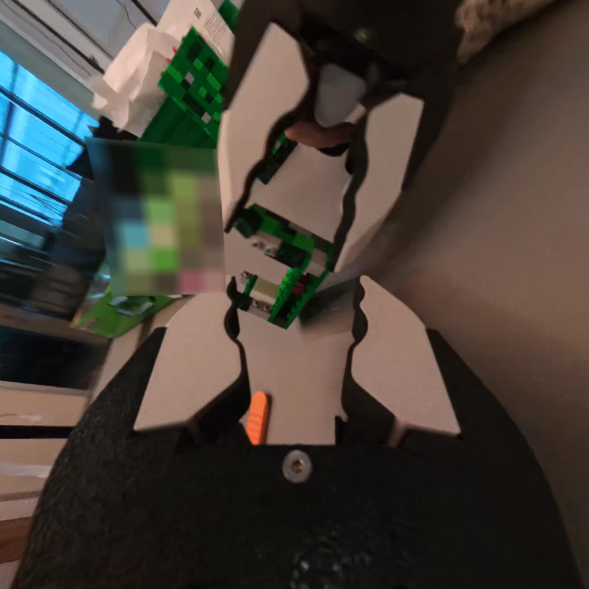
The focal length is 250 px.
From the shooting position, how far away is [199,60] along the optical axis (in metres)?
0.26

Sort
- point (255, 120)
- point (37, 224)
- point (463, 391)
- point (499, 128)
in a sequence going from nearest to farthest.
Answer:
point (463, 391)
point (255, 120)
point (499, 128)
point (37, 224)

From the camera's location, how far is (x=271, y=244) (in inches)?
5.38

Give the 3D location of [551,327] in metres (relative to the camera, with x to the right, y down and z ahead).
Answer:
(0.106, 0.014, 0.102)

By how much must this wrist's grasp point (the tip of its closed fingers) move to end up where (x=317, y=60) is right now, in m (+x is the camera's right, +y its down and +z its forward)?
(0.010, -0.107, -0.021)

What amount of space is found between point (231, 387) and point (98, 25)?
15.603 ft

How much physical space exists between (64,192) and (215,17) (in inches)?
202.89

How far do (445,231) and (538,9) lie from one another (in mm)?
165

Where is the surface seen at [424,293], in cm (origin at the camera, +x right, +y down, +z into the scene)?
(7.4, 0.0, 14.1)

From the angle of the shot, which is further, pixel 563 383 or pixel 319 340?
pixel 319 340

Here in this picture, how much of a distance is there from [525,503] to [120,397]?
9.4 centimetres

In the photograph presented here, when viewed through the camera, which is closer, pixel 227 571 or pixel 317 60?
pixel 227 571

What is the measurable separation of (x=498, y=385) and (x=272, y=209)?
262mm

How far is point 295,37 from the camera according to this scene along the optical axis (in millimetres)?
111

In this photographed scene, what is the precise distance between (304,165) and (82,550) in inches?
12.43

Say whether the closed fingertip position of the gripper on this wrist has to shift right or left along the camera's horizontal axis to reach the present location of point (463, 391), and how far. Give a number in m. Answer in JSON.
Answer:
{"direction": "right", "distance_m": 0.046}

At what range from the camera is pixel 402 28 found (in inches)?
4.29

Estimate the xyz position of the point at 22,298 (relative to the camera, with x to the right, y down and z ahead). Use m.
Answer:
(-3.395, 0.048, 3.088)

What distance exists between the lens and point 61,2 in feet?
8.87

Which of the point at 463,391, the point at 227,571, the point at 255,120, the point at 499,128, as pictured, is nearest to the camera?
the point at 227,571

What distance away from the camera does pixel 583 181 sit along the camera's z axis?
0.11 m

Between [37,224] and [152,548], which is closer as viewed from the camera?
[152,548]

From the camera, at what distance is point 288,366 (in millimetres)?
185

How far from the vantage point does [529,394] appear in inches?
3.86

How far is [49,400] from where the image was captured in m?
2.73

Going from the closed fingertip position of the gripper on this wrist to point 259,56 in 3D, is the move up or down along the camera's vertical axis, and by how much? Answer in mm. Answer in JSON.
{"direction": "up", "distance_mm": 98}

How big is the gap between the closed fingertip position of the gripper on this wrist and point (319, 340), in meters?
0.06
